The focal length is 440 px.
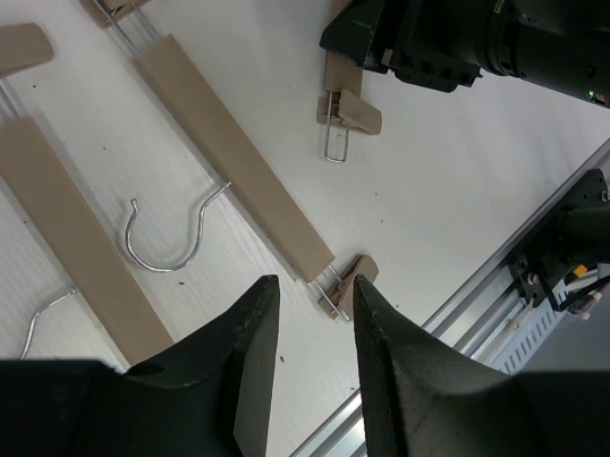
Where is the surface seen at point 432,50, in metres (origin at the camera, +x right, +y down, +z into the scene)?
(0.075, -0.105, 0.260)

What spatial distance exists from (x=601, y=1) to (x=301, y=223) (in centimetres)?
21.0

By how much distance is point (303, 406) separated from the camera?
340 millimetres

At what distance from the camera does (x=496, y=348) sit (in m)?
0.45

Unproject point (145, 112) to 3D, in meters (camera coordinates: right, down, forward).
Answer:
(-0.099, -0.072, 0.276)

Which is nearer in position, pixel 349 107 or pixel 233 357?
pixel 233 357

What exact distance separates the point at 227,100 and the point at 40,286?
163 mm

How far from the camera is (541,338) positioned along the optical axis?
0.49 meters

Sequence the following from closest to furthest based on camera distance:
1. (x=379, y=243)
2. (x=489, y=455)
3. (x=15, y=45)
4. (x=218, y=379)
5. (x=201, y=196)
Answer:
(x=489, y=455), (x=218, y=379), (x=15, y=45), (x=201, y=196), (x=379, y=243)

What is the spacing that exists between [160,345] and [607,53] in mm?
273

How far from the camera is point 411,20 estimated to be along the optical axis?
24.6cm

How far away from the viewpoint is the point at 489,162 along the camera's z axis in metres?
0.44

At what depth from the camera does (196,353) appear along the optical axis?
8.2 cm

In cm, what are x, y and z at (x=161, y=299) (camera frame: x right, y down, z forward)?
(-9.2, 4.6, 28.4)

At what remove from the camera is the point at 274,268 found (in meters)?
0.32

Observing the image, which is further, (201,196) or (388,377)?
(201,196)

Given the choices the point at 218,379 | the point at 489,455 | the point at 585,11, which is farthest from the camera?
the point at 585,11

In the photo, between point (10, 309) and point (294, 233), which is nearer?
point (10, 309)

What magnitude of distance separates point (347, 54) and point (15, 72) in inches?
7.92

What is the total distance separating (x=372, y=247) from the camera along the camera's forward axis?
369mm

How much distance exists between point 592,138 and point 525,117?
139 mm

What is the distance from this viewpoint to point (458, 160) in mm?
419

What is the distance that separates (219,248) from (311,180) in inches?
3.46
